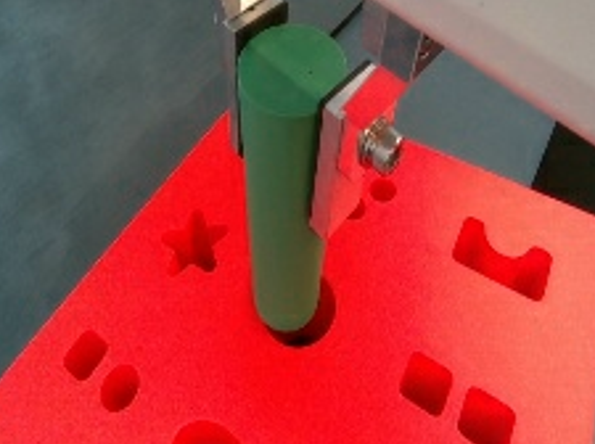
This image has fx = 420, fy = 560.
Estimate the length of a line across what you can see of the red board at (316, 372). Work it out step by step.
True span ≈ 24.9 cm
Opposite edges: (38, 337), (594, 407)
Apparent span = √((594 - 38)² + (407 - 337)²) = 560 px
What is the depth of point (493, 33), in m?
0.06
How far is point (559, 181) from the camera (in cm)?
26.0
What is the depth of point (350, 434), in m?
0.17
